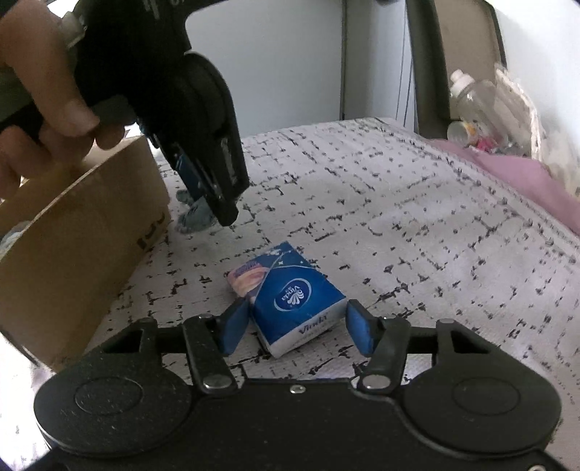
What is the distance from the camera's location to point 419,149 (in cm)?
34.7

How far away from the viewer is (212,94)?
9.8 cm

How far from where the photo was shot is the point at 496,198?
0.253 m

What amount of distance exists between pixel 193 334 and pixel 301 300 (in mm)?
68

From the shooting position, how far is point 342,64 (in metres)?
1.253

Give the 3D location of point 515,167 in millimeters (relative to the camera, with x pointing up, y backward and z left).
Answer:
(118, -330, -360)

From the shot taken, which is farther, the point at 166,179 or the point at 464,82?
the point at 464,82

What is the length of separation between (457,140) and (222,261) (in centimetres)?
55.4

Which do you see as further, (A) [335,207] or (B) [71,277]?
(A) [335,207]

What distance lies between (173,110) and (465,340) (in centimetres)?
14.4

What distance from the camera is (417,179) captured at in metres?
0.289

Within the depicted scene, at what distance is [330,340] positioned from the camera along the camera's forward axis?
0.515 feet

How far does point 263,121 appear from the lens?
1.310 metres

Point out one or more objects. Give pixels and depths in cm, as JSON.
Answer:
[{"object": "pink pillow", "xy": [526, 181], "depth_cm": 30.4}, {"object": "blue tissue pack", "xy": [290, 297], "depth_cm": 13.8}, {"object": "cardboard box", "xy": [73, 239], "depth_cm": 13.6}]

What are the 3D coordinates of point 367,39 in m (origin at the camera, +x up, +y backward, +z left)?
(0.965, -1.017, -0.335)

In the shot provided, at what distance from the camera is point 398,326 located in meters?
0.086

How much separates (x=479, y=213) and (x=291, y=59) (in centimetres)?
128.5

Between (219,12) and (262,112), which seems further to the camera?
(262,112)
